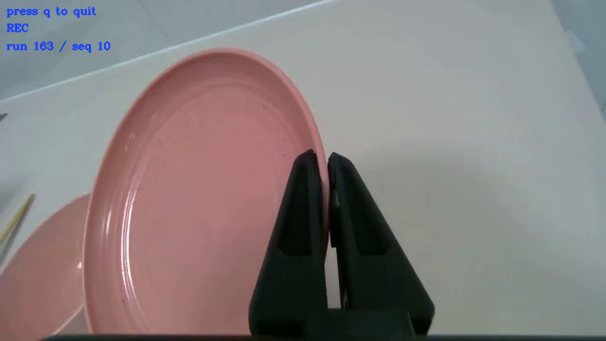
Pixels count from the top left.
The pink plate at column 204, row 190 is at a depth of 16.4cm.
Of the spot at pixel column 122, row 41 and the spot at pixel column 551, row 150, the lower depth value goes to the spot at pixel column 551, row 150.
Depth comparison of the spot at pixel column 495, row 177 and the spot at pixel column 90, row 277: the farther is the spot at pixel column 495, row 177.
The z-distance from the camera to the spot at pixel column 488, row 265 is 19.7cm.
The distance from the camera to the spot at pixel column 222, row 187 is 15.9cm.
